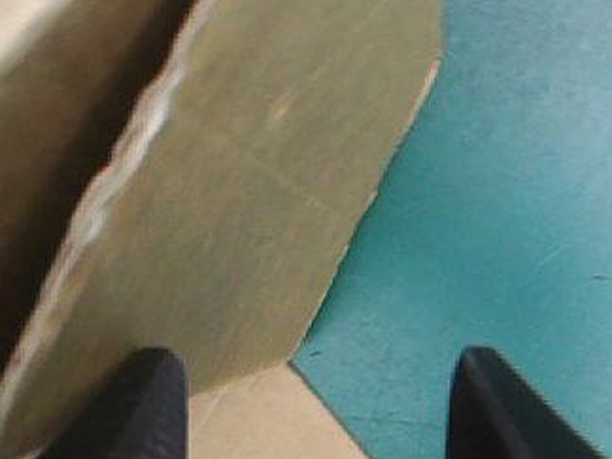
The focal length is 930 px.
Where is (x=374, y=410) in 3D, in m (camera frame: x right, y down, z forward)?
(0.020, 0.053, 0.281)

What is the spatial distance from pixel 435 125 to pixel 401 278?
4.6 cm

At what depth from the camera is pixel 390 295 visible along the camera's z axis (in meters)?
0.28

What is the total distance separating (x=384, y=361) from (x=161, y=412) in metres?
0.18

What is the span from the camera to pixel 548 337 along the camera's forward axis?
10.57 inches

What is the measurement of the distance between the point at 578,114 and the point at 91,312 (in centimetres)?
19.0

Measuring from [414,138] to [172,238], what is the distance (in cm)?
16.2

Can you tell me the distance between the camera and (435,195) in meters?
0.27

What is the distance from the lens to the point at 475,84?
0.27 meters

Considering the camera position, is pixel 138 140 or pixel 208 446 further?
pixel 208 446

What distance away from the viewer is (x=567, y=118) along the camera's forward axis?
0.26 metres

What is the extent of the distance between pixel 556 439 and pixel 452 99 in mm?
184

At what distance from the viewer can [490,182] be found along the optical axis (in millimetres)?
269

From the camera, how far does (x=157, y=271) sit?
0.12 m

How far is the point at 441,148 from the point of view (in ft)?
0.89

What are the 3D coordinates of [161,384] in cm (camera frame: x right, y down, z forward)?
(-1.7, 1.8, 10.8)

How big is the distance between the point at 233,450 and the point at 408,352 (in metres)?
0.06

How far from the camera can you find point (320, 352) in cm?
28.3

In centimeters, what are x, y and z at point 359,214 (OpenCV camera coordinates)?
(1.5, -0.4, 25.6)
